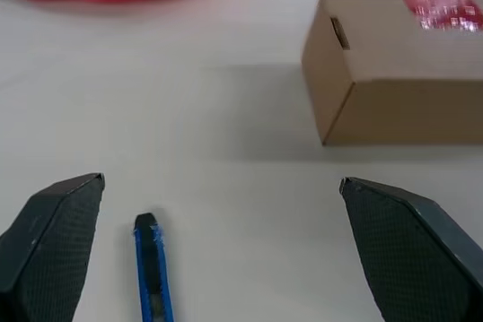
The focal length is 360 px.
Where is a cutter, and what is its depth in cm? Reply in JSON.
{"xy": [156, 299], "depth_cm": 17.7}
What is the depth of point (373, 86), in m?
0.19
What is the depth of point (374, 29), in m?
0.21
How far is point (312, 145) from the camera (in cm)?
23.5
